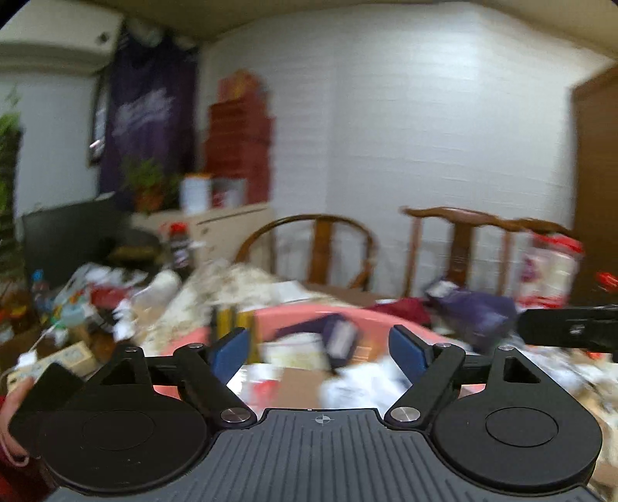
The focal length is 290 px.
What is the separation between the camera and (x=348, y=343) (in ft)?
1.028

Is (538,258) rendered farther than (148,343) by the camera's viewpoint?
Yes

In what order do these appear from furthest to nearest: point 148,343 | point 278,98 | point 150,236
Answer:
point 278,98 → point 150,236 → point 148,343

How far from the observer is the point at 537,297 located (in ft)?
1.689

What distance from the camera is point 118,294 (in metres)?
0.517

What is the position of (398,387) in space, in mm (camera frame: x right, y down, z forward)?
(71, 116, 240)

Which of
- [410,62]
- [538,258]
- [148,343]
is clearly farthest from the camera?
[410,62]

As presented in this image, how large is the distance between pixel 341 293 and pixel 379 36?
1410 millimetres

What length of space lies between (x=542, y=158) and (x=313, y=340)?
1.571 metres

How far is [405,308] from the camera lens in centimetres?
54.3

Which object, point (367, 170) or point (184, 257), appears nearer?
point (184, 257)

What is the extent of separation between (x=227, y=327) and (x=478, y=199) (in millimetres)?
1351

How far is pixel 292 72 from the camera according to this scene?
55.80 inches

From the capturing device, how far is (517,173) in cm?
117.9

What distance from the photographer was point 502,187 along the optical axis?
48.07 inches

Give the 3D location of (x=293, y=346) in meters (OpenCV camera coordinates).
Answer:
(-0.027, 0.085, 0.279)

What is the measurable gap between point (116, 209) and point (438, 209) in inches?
52.88

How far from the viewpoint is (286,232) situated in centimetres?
163.2

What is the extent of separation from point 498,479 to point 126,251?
1122mm

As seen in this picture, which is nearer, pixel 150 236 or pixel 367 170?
pixel 150 236

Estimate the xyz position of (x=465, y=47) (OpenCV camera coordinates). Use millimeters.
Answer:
(754, -1116, 1056)

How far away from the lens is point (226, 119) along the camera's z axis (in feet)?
4.164

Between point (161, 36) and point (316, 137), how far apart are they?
1136 millimetres
